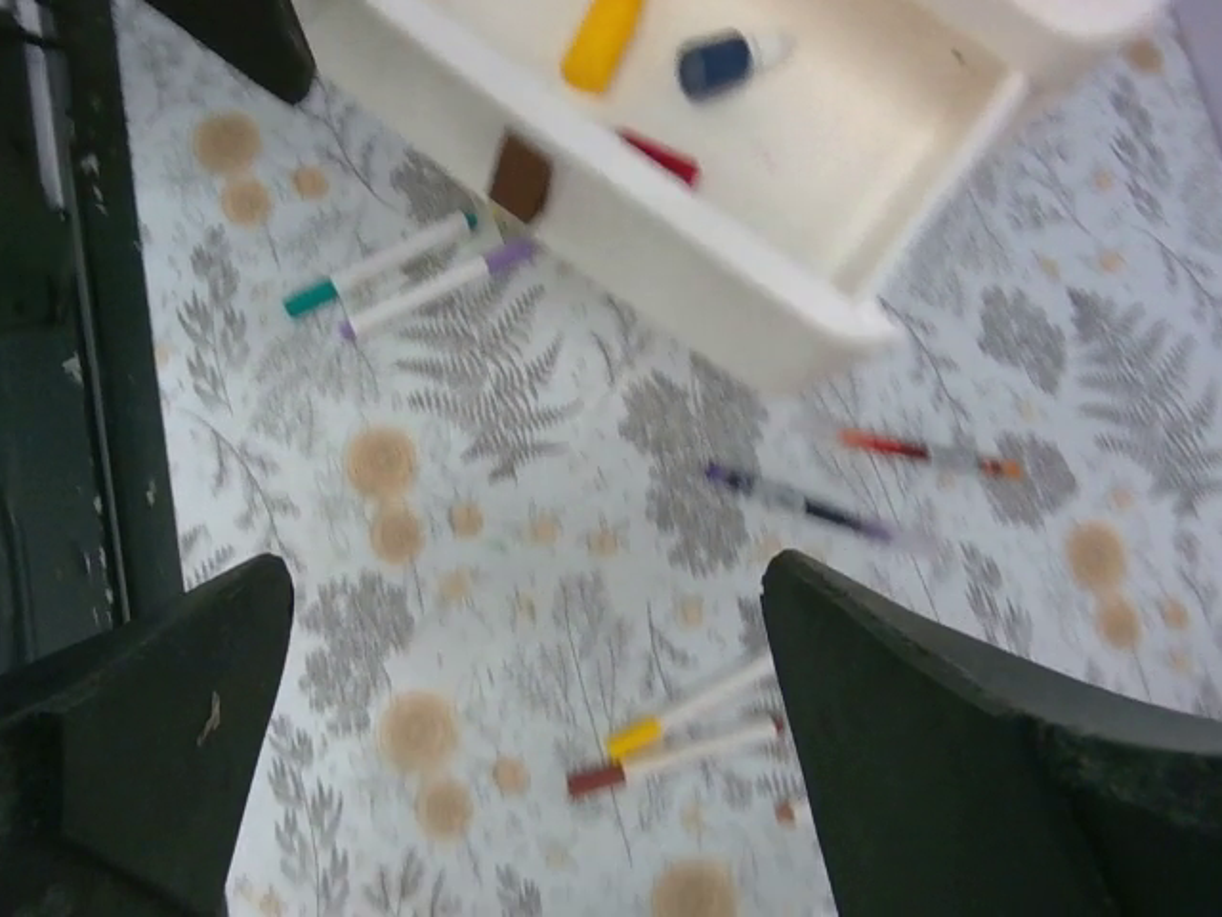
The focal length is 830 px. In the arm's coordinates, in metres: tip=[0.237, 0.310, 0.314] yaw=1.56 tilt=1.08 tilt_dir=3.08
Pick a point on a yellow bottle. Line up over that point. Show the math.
Yellow bottle: pixel (598, 46)
Where the gripper would land: (483, 618)
Gap right in the image ≈ 0.040 m
Gap up in the image ≈ 0.216 m
Image right, in the arm's axes = (cos(yaw), sin(yaw)) = (cos(1.56), sin(1.56)) = (0.011, 1.000)
Image up, in the arm's axes = (-sin(yaw), cos(yaw)) = (-1.000, 0.011)
Move = gap right × image right + gap up × image up = 0.040 × (0.011, 1.000) + 0.216 × (-1.000, 0.011) = (-0.216, 0.042) m
Goal = tip + move = (0.237, 0.310) + (-0.216, 0.042) = (0.021, 0.352) m
Length of the move = √((-0.216)² + 0.042²) = 0.220 m
Lined up before the move (within 0.02 m)? 0.220 ≥ 0.02, so no
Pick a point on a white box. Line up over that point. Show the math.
White box: pixel (751, 258)
Where the gripper would land: (483, 618)
Gap right in the image ≈ 0.079 m
Gap up in the image ≈ 0.106 m
Image right, in the arm's axes = (cos(yaw), sin(yaw)) = (cos(1.56), sin(1.56)) = (0.011, 1.000)
Image up, in the arm's axes = (-sin(yaw), cos(yaw)) = (-1.000, 0.011)
Move = gap right × image right + gap up × image up = 0.079 × (0.011, 1.000) + 0.106 × (-1.000, 0.011) = (-0.105, 0.080) m
Goal = tip + move = (0.237, 0.310) + (-0.105, 0.080) = (0.132, 0.390) m
Length of the move = √((-0.105)² + 0.080²) = 0.132 m
Lined up before the move (within 0.02 m)? 0.132 ≥ 0.02, so no
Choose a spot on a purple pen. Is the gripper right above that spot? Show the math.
Purple pen: pixel (503, 253)
Where the gripper would land: (483, 618)
Gap right in the image ≈ 0.010 m
Gap up in the image ≈ 0.210 m
Image right, in the arm's axes = (cos(yaw), sin(yaw)) = (cos(1.56), sin(1.56)) = (0.011, 1.000)
Image up, in the arm's axes = (-sin(yaw), cos(yaw)) = (-1.000, 0.011)
Move = gap right × image right + gap up × image up = 0.010 × (0.011, 1.000) + 0.210 × (-1.000, 0.011) = (-0.210, 0.012) m
Goal = tip + move = (0.237, 0.310) + (-0.210, 0.012) = (0.027, 0.322) m
Length of the move = √((-0.210)² + 0.012²) = 0.210 m
Lined up (within 0.02 m)? 0.210 ≥ 0.02, so no
